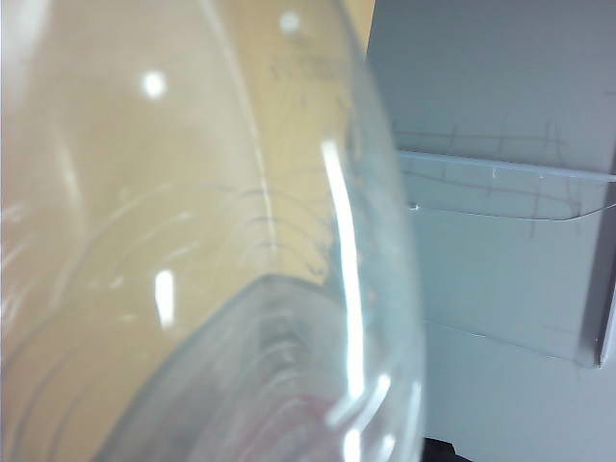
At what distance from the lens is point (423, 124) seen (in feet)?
5.39

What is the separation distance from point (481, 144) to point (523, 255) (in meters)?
0.42

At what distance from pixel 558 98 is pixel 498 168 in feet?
0.98

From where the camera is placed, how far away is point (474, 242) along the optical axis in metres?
1.59

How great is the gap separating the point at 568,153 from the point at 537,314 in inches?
22.10

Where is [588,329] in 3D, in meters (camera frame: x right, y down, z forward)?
(0.925, 0.336, 1.479)

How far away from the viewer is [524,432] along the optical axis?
5.062 feet

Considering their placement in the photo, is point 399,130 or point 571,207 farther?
point 399,130

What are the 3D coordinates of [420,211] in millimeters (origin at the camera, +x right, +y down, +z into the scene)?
(401, -69, 1645)

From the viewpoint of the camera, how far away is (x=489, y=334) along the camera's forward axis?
1.58 metres

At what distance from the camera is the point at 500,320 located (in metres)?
1.56

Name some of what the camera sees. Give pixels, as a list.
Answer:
- clear bottle wall (193, 241)

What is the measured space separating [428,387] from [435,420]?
119mm

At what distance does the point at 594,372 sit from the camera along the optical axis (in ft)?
4.83

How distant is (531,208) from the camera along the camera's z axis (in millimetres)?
1535

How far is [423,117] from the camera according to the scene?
1642mm
